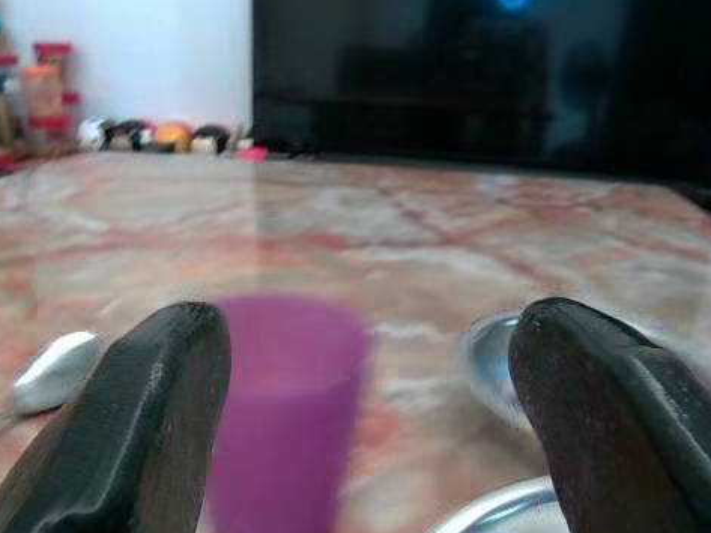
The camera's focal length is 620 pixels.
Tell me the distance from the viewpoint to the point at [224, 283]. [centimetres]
around 45.6 cm
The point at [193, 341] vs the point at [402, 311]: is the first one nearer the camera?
yes
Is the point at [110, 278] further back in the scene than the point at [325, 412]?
yes
